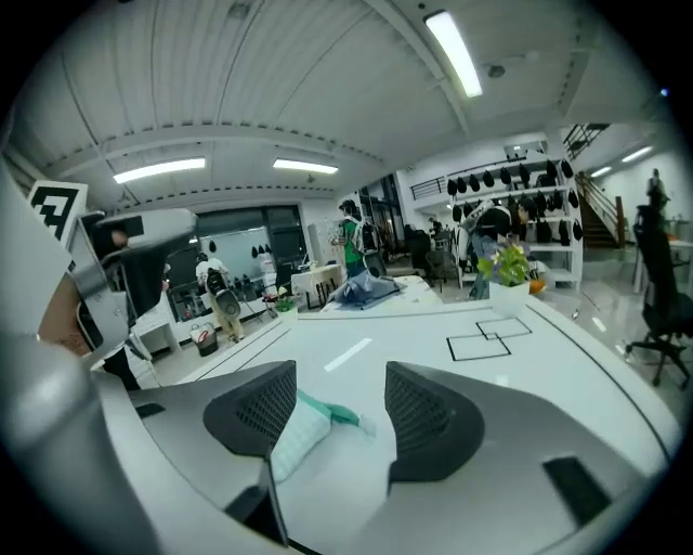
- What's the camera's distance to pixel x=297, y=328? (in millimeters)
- The camera is 451 mm from pixel x=297, y=328.
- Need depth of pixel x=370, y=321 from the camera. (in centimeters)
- Approximately 39.8 cm.
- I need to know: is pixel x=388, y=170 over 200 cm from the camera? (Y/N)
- Y
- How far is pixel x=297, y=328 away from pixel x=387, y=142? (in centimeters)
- Close to 346.5 cm.
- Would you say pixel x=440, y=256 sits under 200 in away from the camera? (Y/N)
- Y
